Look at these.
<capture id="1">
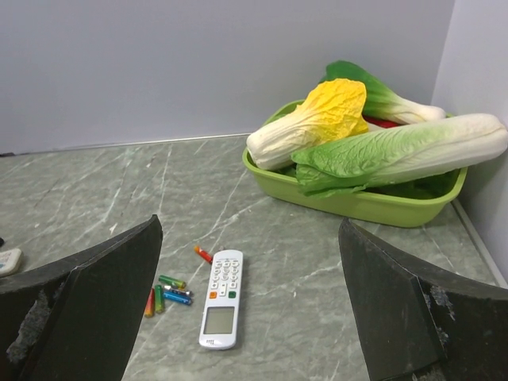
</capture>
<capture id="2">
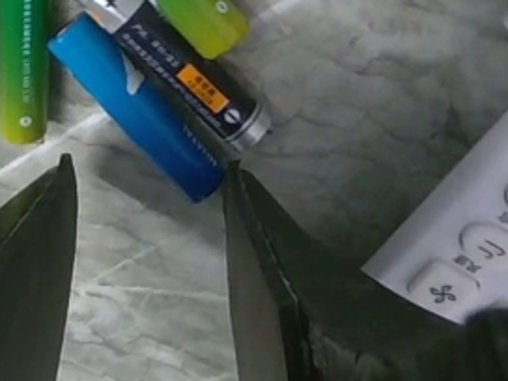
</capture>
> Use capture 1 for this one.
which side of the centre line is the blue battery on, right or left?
Left.
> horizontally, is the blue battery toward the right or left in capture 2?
Left.
